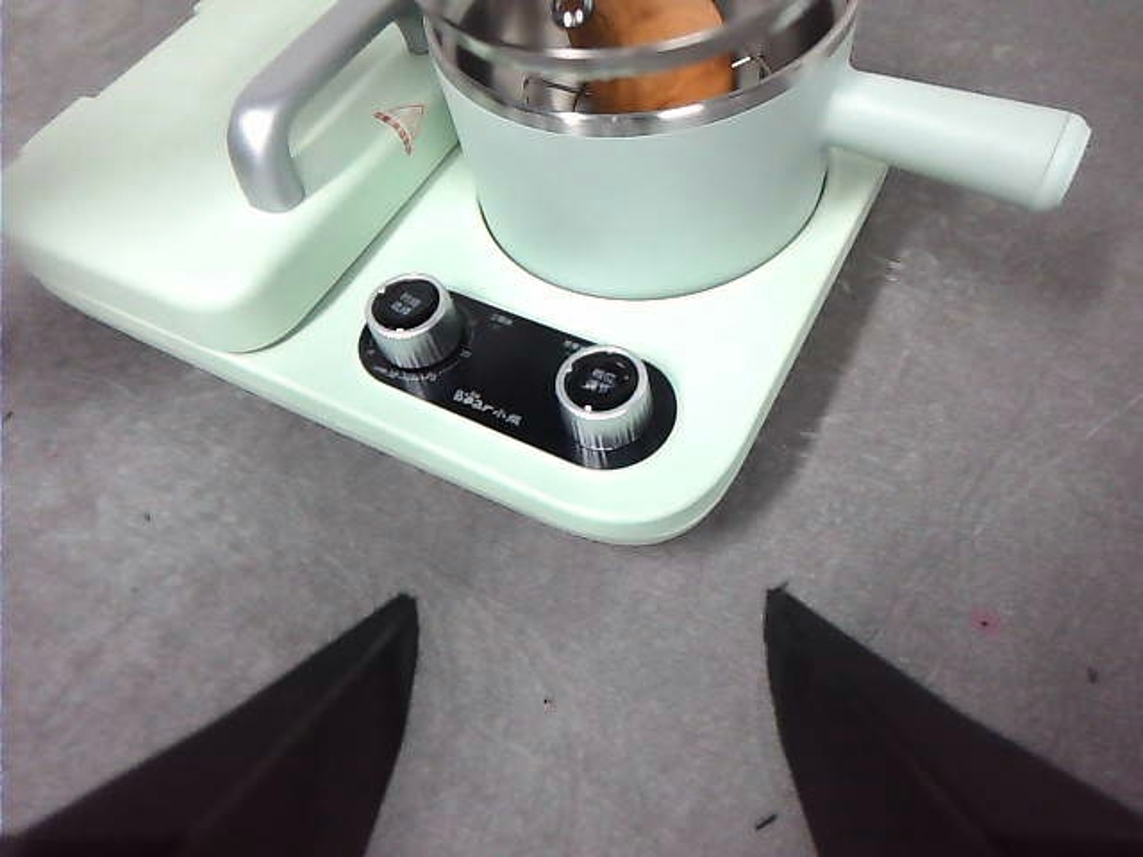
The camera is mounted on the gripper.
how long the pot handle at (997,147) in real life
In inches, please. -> 3.2
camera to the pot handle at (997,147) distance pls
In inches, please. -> 10.4
